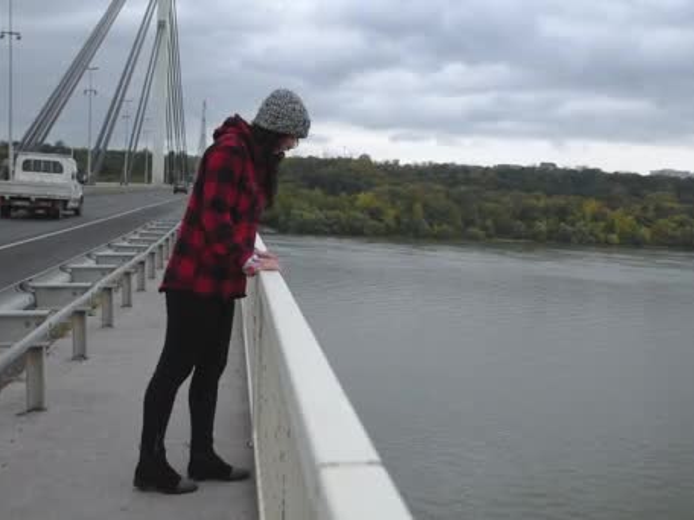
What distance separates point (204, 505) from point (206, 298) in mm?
706

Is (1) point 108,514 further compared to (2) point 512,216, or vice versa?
(2) point 512,216

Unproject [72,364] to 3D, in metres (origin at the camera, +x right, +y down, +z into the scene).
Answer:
(-1.62, 0.61, 5.20)

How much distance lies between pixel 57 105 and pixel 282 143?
34.6 meters

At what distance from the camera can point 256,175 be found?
9.43ft

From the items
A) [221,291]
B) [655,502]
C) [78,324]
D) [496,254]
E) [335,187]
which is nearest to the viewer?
[221,291]

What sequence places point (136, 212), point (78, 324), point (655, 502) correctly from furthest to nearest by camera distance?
point (136, 212)
point (655, 502)
point (78, 324)

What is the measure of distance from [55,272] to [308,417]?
21.5 ft

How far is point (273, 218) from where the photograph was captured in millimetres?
59951

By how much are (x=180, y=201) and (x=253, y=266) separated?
41.0 metres

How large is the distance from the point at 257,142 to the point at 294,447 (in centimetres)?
143

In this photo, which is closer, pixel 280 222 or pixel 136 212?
pixel 136 212

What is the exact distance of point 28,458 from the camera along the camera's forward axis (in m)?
3.39

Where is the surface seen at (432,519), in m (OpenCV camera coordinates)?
(1.32, 3.98, 13.32)

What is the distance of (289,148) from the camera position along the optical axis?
2.89 meters

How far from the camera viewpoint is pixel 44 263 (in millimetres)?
11615

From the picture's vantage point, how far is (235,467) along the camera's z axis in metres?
3.35

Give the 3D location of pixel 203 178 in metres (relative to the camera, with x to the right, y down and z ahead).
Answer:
(-0.45, -0.26, 2.75)

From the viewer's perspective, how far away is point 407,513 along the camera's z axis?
39.8 inches

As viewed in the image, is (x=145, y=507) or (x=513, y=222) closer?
(x=145, y=507)

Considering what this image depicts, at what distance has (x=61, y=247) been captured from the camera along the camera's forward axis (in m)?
14.3

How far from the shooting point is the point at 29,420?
12.9 feet

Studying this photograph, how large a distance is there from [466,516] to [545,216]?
5488 cm
